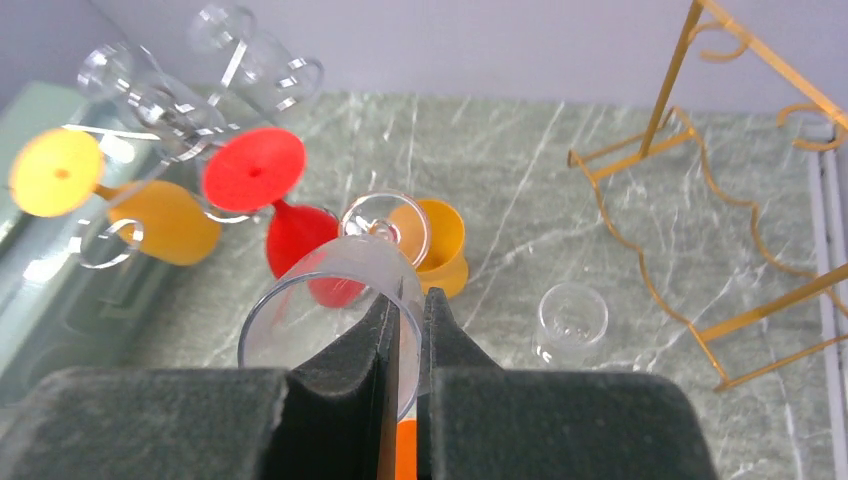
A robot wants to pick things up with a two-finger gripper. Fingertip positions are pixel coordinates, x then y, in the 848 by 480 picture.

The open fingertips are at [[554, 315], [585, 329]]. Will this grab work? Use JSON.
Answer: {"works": false, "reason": "too_narrow"}

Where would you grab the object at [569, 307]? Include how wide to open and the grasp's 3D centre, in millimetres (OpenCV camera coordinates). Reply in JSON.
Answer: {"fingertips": [[530, 303], [611, 343]], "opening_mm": 80, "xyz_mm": [130, 80, 408]}

